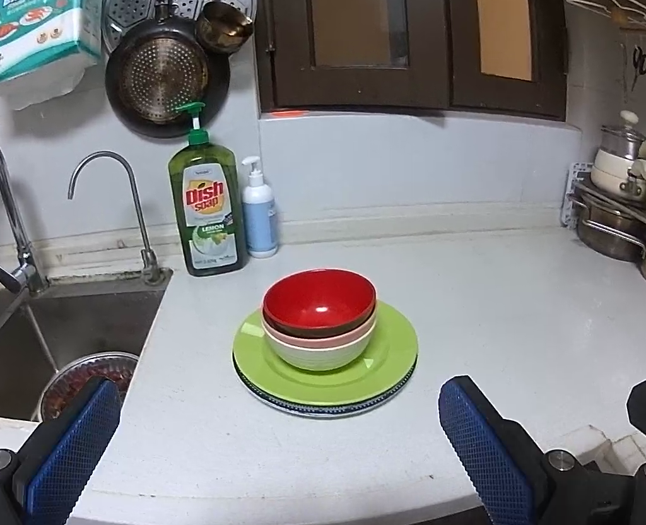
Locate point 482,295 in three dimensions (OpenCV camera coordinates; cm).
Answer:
(24.3, 4.9, 55.1)

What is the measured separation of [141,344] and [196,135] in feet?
1.28

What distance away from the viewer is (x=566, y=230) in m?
0.79

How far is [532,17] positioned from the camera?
66.3 centimetres

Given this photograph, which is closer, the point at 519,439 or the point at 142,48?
the point at 519,439

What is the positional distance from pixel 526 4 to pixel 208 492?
1.03 meters

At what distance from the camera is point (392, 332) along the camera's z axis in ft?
1.47

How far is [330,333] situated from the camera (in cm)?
35.2

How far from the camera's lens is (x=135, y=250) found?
2.220 feet

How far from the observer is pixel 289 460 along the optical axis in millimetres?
310

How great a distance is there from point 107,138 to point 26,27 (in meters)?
0.26

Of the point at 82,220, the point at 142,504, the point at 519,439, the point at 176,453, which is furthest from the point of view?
the point at 82,220

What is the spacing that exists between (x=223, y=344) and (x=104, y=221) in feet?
1.32

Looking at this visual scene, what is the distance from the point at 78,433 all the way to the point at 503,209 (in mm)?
837

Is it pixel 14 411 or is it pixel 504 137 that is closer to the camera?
pixel 14 411

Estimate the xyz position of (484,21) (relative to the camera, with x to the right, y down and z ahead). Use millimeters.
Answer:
(356, -505, 658)

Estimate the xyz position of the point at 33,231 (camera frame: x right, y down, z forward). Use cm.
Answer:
(-59.4, -6.8, 63.7)

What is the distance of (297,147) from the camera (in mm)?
662

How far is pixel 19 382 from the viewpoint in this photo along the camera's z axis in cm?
51.7

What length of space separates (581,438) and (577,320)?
0.754ft

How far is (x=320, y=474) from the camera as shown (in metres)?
0.30

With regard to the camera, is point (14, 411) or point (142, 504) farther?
point (14, 411)

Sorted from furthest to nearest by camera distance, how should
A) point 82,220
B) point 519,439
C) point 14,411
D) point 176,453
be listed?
1. point 82,220
2. point 14,411
3. point 176,453
4. point 519,439
